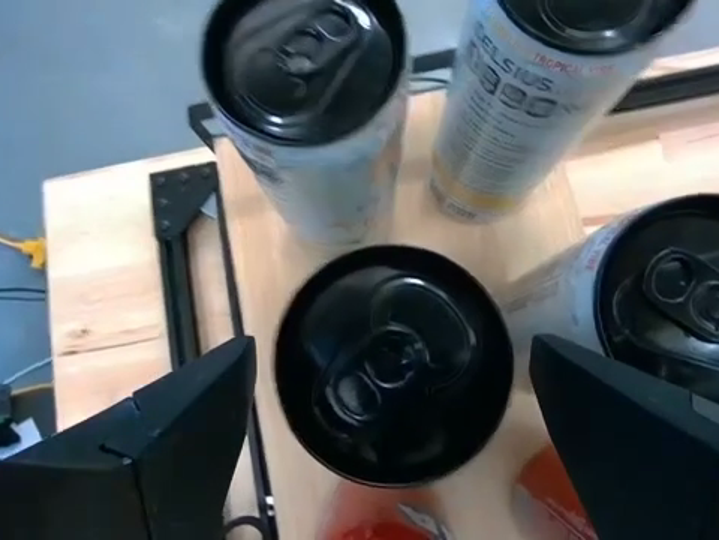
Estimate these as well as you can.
how far away is the point at x=282, y=96 from the camera in this shot
I need it in centimeters. Just the number.
12.4
What's the distance to the point at x=164, y=438 from the camera position? I need it in centimeters. Just the number.
6.5
Please tell me the depth of the point at x=29, y=338 as seen from the camera. I need it in centimeters. Just the number.
131.7
